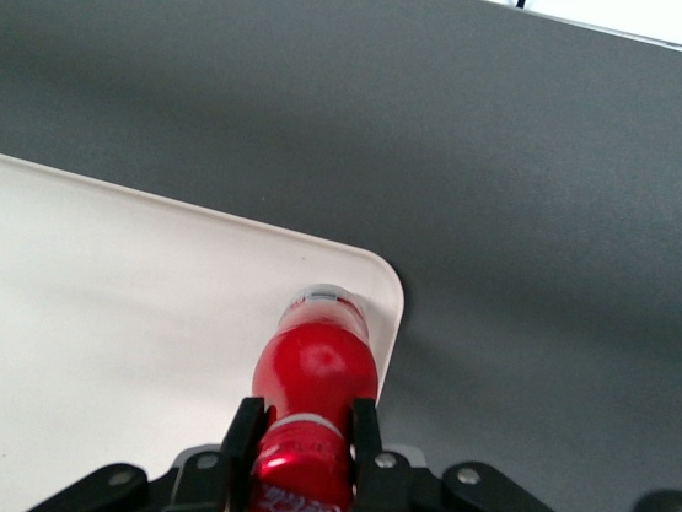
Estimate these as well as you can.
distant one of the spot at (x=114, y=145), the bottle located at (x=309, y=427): The spot at (x=114, y=145)
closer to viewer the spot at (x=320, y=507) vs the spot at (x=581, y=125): The spot at (x=320, y=507)
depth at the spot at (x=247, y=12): 0.317 m
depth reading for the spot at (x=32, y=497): 0.316 m
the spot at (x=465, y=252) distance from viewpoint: 0.314 m
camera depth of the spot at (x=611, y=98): 0.312 m
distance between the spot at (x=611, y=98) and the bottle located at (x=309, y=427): 0.304 m
